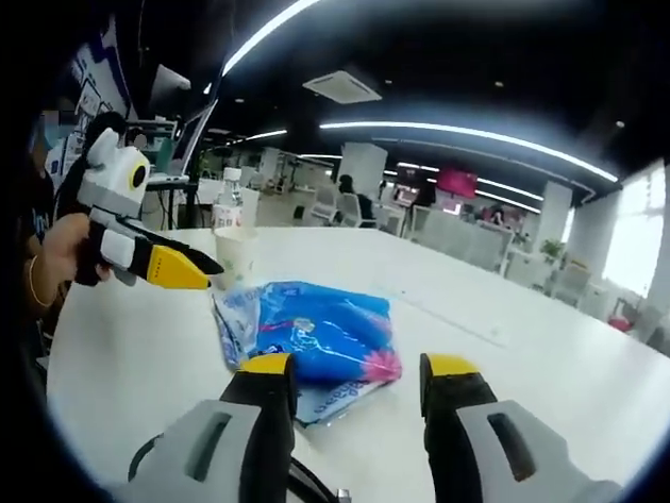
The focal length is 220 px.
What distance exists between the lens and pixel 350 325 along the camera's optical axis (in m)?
0.195

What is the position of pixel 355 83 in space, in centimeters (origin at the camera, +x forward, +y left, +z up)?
(243.6, -22.8, 229.9)

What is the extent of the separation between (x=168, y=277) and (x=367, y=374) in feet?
0.578

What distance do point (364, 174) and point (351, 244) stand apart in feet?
13.062

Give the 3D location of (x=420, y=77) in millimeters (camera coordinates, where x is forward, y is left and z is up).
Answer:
(2114, -1050, 2291)

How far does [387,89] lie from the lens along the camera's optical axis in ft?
8.622

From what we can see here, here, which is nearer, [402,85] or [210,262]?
[210,262]

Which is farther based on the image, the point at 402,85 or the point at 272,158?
the point at 272,158

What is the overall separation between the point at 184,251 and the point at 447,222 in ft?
4.133

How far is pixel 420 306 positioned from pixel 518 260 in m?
2.692

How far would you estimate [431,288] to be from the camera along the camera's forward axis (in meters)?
0.495

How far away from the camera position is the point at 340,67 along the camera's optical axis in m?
2.317

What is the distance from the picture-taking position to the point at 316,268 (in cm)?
49.0

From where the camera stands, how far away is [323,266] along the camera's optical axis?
51.0 centimetres

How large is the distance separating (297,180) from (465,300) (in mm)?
4889

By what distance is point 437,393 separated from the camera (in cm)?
6.7

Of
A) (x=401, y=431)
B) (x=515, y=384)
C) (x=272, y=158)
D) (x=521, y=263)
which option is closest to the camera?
(x=401, y=431)

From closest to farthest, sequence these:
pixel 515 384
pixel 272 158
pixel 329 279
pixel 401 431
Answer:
pixel 401 431
pixel 515 384
pixel 329 279
pixel 272 158

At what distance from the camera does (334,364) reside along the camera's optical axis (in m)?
0.171

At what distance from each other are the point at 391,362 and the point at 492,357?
21.2cm

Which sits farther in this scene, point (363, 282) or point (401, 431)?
point (363, 282)

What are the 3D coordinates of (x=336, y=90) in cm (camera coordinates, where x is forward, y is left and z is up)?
(273.6, 3.0, 239.6)

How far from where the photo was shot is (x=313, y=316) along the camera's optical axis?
0.661ft
